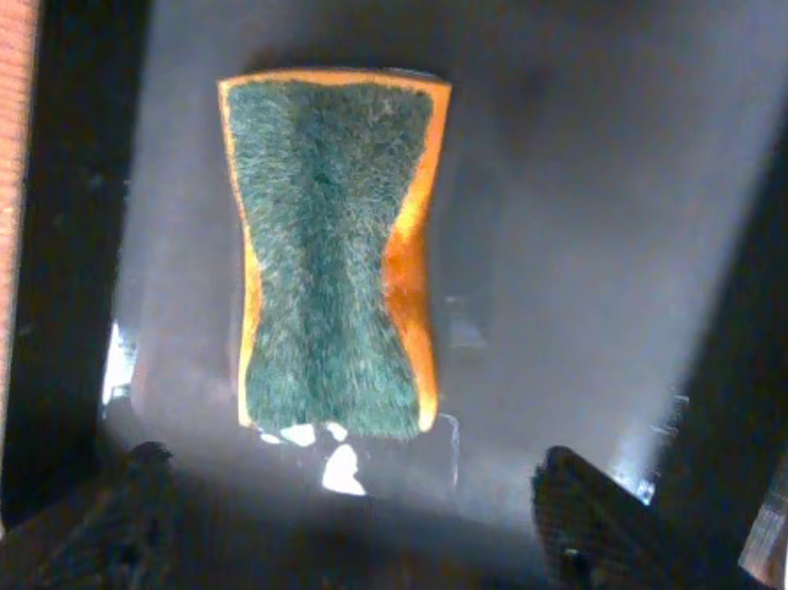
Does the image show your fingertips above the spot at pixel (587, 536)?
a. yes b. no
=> a.
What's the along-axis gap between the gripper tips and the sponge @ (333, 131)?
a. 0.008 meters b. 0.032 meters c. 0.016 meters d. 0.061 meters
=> d.
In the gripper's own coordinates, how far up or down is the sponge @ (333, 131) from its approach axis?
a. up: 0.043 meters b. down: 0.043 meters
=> a.
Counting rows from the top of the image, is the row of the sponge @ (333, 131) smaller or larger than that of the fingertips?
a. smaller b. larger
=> a.
